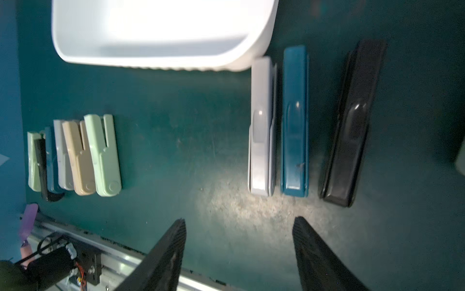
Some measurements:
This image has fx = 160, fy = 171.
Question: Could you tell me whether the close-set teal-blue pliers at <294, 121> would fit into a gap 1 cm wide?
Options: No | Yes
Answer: No

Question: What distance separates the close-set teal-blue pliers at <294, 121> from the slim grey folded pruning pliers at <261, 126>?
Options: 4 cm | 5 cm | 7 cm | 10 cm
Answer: 4 cm

